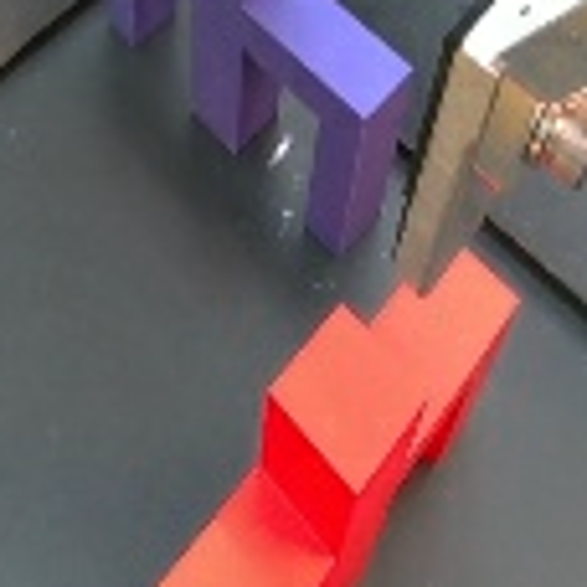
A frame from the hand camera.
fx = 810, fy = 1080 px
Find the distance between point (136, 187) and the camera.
36.1 centimeters
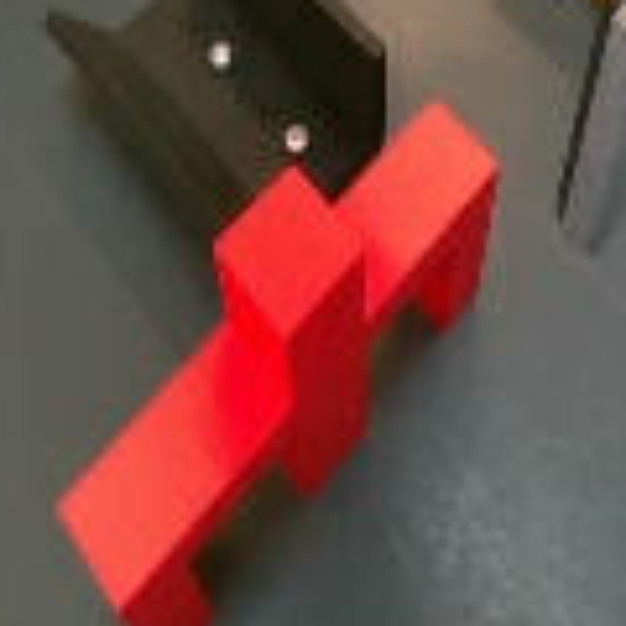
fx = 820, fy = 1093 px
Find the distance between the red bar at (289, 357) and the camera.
22.2 centimeters
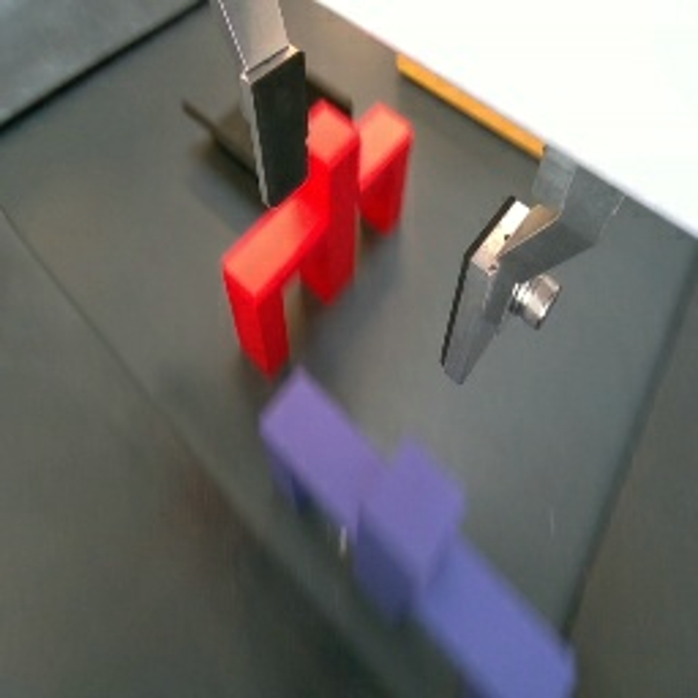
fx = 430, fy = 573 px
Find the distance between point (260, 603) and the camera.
21.2 centimeters
